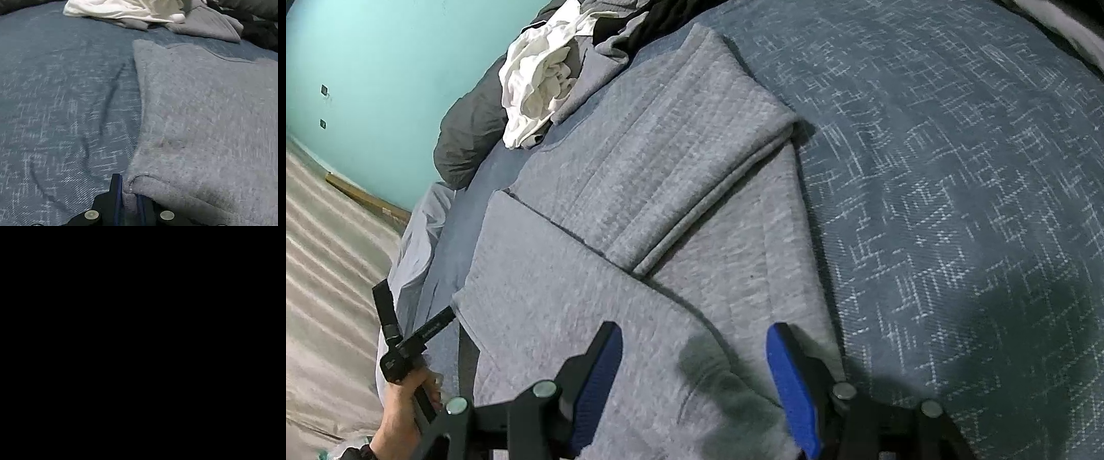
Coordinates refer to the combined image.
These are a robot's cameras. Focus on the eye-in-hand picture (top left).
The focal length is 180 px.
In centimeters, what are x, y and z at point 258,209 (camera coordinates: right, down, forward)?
(10.0, 7.5, 10.9)

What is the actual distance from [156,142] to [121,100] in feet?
0.25

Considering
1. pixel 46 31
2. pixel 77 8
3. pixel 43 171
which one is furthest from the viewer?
pixel 77 8

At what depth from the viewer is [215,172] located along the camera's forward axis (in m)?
0.13

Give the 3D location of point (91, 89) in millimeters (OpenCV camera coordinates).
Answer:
(-56, -29, 211)

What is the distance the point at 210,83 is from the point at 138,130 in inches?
4.57

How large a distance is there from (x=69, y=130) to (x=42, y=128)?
3.1 cm

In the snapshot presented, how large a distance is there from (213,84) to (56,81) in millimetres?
202

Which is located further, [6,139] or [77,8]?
[77,8]

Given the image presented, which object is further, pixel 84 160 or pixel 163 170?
pixel 84 160

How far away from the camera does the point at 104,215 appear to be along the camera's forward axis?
77 millimetres

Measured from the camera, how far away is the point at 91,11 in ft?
1.21

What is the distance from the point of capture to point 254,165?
5.55 inches

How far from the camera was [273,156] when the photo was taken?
0.15m

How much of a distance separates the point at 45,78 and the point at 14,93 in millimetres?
49

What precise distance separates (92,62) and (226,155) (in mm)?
211

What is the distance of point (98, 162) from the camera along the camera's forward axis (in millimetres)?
149

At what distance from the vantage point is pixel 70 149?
0.15m

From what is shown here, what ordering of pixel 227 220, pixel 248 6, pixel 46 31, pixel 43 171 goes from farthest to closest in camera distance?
pixel 248 6
pixel 46 31
pixel 43 171
pixel 227 220

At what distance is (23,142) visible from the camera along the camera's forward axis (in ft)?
0.50

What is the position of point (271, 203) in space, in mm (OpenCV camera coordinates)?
(118, 74, 112)

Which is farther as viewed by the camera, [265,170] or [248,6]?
[248,6]

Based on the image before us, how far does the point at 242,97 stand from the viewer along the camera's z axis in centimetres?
20.9
